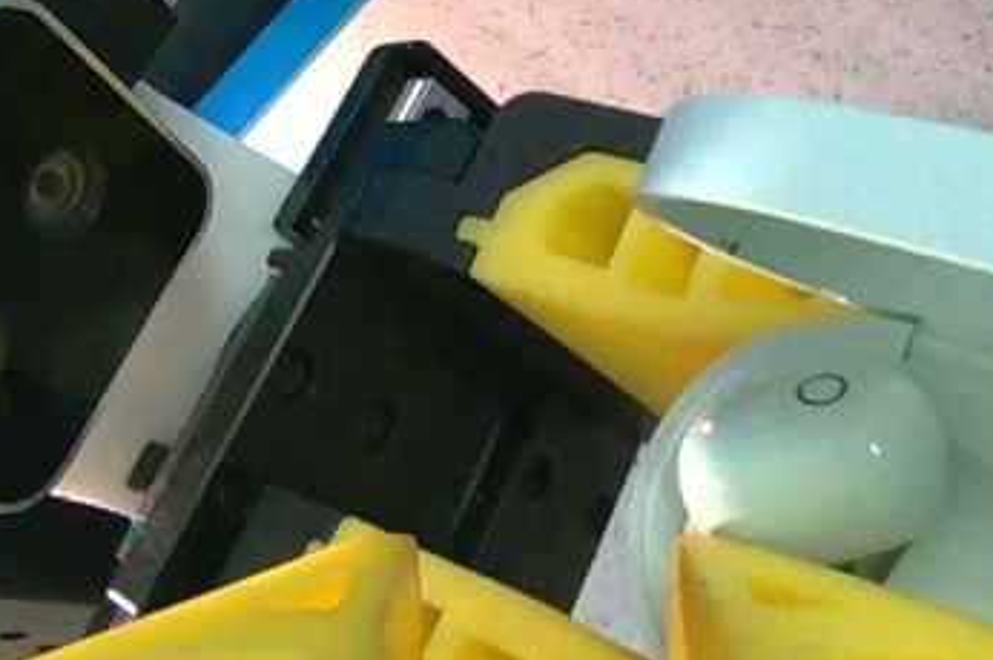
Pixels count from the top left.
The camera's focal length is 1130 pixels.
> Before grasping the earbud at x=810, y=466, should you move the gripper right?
Yes.
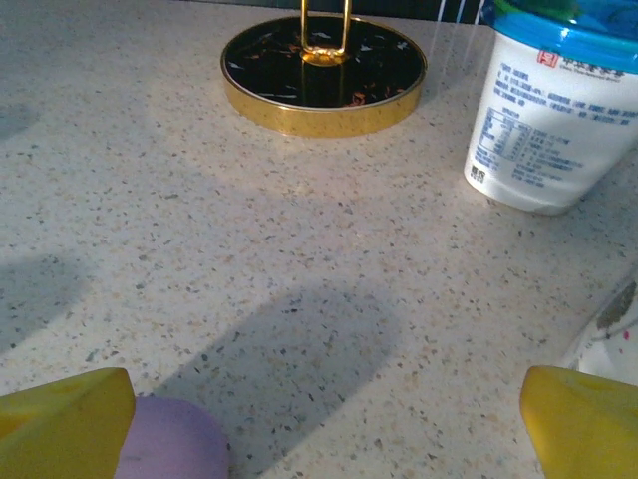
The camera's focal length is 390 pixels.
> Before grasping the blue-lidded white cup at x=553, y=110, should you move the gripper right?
Yes.
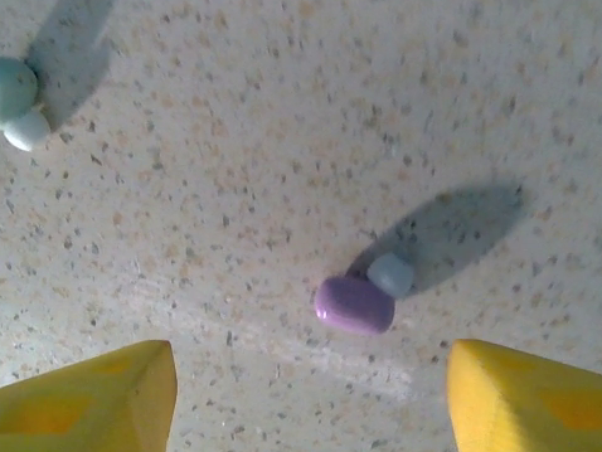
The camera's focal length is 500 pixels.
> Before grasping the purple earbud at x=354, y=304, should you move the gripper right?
Yes.
